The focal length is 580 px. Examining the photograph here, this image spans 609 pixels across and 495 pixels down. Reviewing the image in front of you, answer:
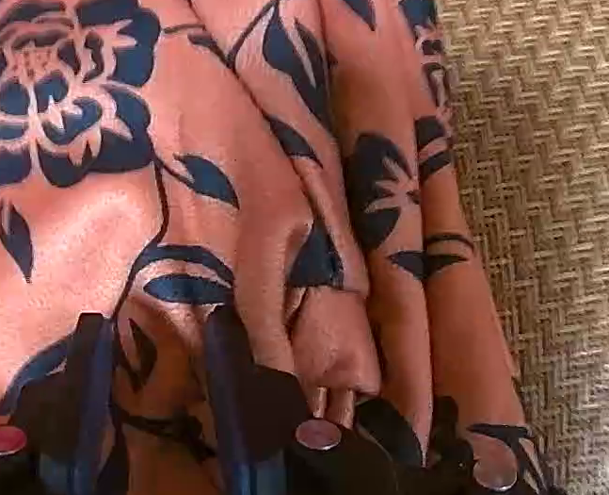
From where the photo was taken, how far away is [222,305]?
0.347 feet

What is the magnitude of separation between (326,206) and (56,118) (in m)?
0.058

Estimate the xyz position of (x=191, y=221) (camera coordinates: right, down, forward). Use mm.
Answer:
(-21, -5, 106)

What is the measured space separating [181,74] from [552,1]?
13.8 cm

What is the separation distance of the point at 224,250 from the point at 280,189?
0.055 ft

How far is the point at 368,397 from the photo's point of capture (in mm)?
115

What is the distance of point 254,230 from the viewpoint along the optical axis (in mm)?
110

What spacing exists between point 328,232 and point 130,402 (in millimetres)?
50

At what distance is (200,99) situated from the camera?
0.357ft

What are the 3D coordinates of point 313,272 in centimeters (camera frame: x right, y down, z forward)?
(0.2, 0.5, 11.4)

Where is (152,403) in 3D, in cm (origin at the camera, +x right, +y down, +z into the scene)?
(-2.7, 3.0, 10.4)

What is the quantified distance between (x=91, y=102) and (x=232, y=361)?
5.8 cm

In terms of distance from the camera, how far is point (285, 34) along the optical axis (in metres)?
0.120

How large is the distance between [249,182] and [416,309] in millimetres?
45

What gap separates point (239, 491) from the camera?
2.94 inches

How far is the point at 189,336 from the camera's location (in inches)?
4.14

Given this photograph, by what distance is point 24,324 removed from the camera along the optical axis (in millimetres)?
104

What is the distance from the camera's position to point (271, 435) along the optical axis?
82mm
